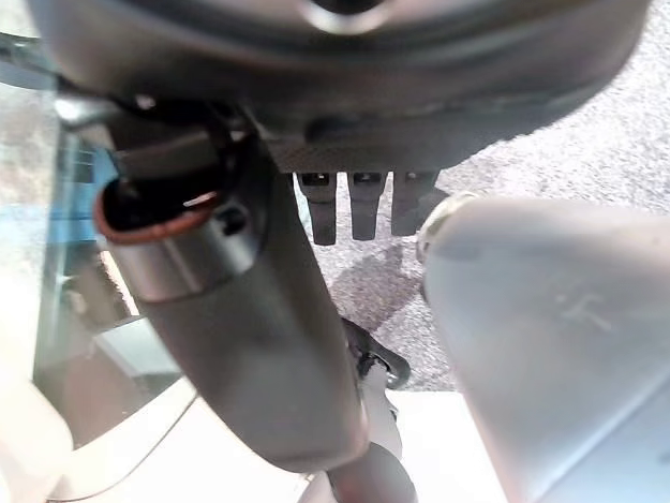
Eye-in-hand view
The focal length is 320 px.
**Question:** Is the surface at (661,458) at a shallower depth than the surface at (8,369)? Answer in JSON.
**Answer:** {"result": true}

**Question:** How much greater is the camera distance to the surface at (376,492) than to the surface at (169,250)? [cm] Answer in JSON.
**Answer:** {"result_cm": 21.8}

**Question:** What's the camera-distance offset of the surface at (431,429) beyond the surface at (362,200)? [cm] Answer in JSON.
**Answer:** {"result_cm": 46.5}

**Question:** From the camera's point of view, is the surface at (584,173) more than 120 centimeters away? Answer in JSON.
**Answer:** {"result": false}

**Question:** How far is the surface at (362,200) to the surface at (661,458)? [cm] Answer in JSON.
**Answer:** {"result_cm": 12.4}

